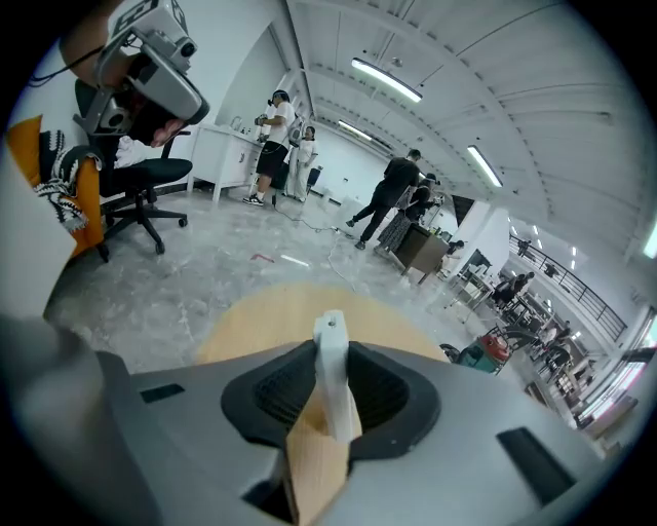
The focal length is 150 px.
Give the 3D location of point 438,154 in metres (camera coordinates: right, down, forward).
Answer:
(2.897, -2.964, 3.147)

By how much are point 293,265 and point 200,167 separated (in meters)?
1.59

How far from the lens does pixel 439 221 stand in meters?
4.87

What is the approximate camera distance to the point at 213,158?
1.23m

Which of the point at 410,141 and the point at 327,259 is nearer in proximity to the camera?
the point at 327,259

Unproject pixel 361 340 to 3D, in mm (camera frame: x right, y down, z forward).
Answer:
(53, 132, 252)

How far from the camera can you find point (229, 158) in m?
1.31

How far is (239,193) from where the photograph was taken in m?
2.06

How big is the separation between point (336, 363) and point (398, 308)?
4.796ft

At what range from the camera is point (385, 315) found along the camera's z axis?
346mm

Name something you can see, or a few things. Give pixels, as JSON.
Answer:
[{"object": "black office chair", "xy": [144, 175]}]

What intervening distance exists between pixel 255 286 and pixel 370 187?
5670 mm

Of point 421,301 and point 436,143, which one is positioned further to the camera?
point 436,143

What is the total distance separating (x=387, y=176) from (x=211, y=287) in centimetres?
235.7

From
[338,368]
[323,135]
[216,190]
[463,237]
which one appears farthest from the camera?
[323,135]

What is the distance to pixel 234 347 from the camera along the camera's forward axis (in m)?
0.15

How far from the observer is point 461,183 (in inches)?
143.16

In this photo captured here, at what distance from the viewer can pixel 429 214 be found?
15.985 ft
